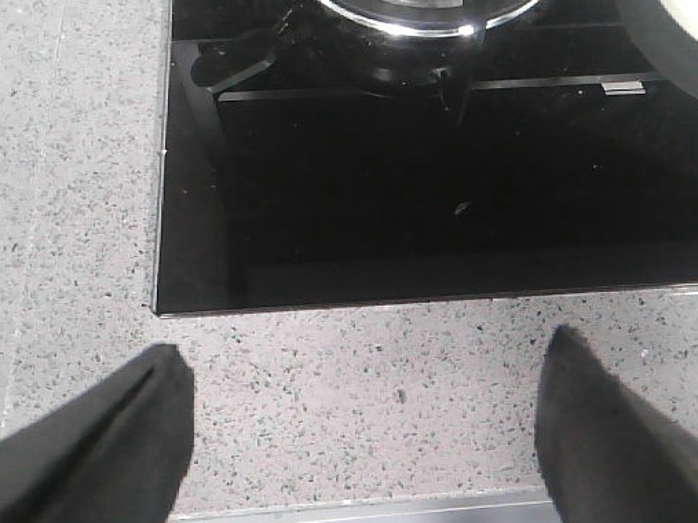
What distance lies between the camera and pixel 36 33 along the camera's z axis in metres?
0.376

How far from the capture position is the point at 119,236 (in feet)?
1.078

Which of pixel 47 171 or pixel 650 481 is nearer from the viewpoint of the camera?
pixel 650 481

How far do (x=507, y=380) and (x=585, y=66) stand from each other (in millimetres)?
182

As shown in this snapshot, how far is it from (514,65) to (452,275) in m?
0.131

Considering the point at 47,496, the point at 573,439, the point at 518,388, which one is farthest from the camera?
the point at 518,388

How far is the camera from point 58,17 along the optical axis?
1.250 ft

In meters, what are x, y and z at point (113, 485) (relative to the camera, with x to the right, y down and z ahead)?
(-0.029, 0.028, 0.087)

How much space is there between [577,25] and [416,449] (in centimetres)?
25.2

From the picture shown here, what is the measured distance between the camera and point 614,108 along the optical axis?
1.160 ft

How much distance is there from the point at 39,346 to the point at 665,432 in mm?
285

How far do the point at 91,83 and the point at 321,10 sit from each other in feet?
0.426

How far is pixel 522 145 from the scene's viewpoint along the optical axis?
0.345 meters

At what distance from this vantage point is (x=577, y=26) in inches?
14.78

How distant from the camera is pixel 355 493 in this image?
28.3cm

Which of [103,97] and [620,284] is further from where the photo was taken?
[103,97]

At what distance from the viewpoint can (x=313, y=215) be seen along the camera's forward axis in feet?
1.082

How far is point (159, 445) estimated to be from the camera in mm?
101

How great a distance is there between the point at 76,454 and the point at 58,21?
361 millimetres

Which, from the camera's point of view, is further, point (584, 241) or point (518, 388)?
point (584, 241)

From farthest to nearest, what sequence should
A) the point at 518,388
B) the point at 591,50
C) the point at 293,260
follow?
1. the point at 591,50
2. the point at 293,260
3. the point at 518,388

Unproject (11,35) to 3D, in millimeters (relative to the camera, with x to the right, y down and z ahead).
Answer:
(-183, -123, 376)

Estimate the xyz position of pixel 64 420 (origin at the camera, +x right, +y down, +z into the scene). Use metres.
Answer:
(-0.035, 0.019, 0.086)
